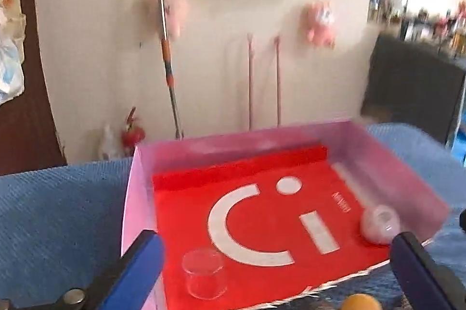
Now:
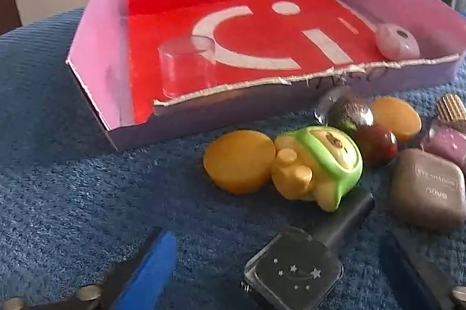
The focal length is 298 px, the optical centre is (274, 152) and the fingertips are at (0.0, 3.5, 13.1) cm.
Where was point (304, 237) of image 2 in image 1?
out of view
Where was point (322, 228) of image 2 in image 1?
out of view
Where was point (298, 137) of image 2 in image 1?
out of view
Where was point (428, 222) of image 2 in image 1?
out of view
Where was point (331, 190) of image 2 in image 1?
out of view
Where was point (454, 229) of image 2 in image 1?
out of view
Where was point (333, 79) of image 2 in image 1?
[309, 297]
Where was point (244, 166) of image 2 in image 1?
out of view
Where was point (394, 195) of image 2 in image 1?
out of view
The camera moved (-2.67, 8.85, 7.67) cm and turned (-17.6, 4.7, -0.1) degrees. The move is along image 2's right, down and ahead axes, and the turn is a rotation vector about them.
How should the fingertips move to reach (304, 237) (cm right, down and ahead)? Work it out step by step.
Same point in image 1: out of view, so can't triangulate
Estimated depth ≈ 12.1 cm
Right of the camera ≈ 1.3 cm
Down from the camera ≈ 3.6 cm
Offset = (right, down, depth) - fingertips = (1.3, 3.6, 12.1) - (0.0, 3.5, 13.1) = (1.3, 0.1, -1.0) cm
Would closing now pinch that exact spot? yes
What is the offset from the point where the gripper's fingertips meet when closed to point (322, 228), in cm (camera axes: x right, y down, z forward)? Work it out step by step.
Same point in image 1: out of view, so can't triangulate
Estimated depth ≈ 12.8 cm
Right of the camera = (x - centre x) · depth / focal length = (322 - 274) · 12.8 / 298 = 2.1 cm
Down from the camera = (y - centre y) · depth / focal length = (228 - 152) · 12.8 / 298 = 3.3 cm
Offset = (right, down, depth) - fingertips = (2.1, 3.3, 12.8) - (0.0, 3.5, 13.1) = (2.1, -0.2, -0.3) cm
Would closing now pinch that exact spot? maybe
